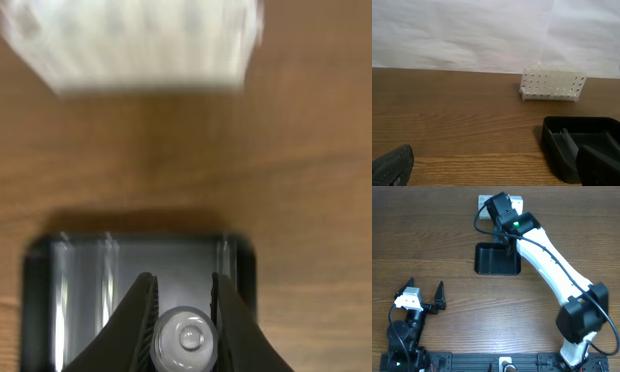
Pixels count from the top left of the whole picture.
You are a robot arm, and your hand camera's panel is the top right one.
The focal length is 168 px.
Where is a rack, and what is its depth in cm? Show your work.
Pixel: (553, 84)
Opposite edges: (521, 82), (584, 83)
Size in the image = sqrt((584 - 521)^2 + (83 - 82)^2) = 63 px
Physical size ≈ 18.9 cm
Depth = focal length * physical size / size in the image = 168 * 18.9 / 63 = 50.4 cm
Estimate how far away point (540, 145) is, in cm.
34.8
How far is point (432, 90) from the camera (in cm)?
48.8
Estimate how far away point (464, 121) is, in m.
0.387
